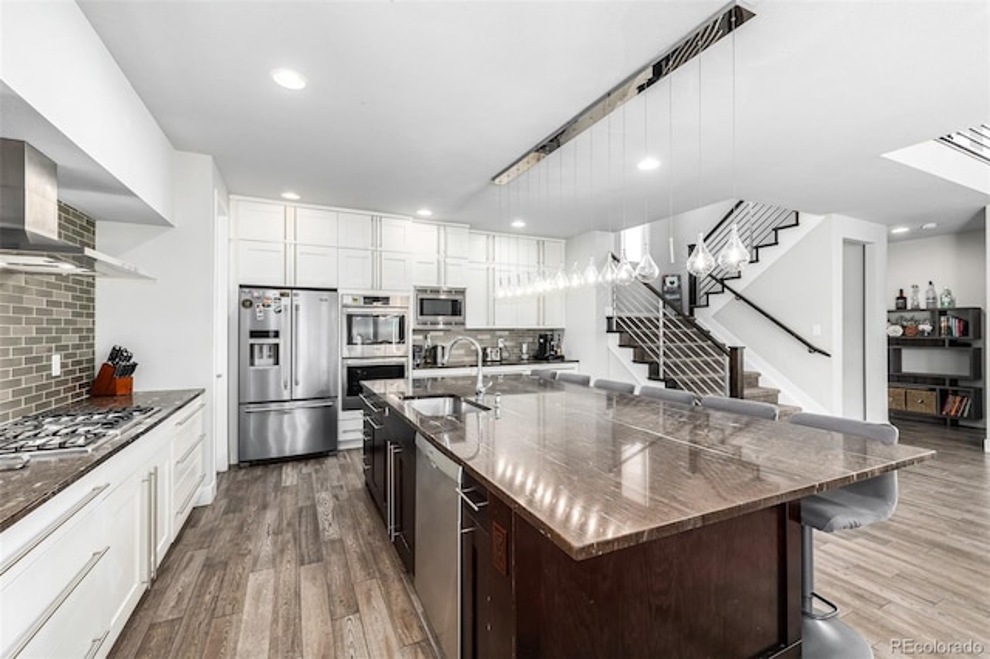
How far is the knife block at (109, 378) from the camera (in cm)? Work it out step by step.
Edges: (90, 387), (133, 387)
Real size ~ 28.7 cm
Size in the image = 133 - 90 = 43 px
Focal length ~ 440 px
Depth = focal length * real size / size in the image = 440 * 28.7 / 43 = 293.7 cm
